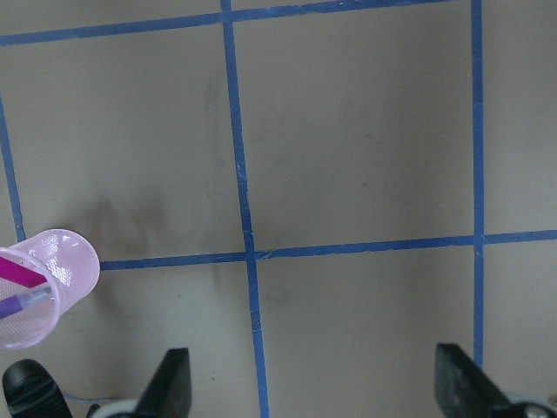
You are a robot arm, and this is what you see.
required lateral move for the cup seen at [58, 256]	left
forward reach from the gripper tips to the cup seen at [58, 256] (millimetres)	217
